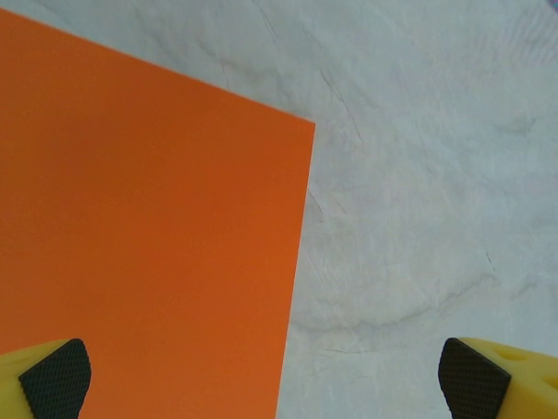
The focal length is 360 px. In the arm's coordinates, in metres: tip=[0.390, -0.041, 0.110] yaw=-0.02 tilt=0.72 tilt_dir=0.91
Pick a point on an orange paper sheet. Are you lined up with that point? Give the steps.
Orange paper sheet: at (139, 190)
Where the gripper would land if lowered vertically: (174, 313)
Gap right in the picture ≈ -0.017 m
Gap up in the picture ≈ 0.057 m
Picture right, in the arm's axes = (cos(yaw), sin(yaw)) = (cos(-0.02), sin(-0.02)) = (1.000, -0.020)
Picture up, in the arm's axes = (-sin(yaw), cos(yaw)) = (0.020, 1.000)
Move = gap right × picture right + gap up × picture up = -0.017 × (1.000, -0.020) + 0.057 × (0.020, 1.000) = (-0.016, 0.057) m
New position = tip + move = (0.390, -0.041) + (-0.016, 0.057) = (0.374, 0.016) m
Distance to move = √((-0.016)² + 0.057²) = 0.059 m
Lined up (within 0.02 m)? 0.059 ≥ 0.02, so no
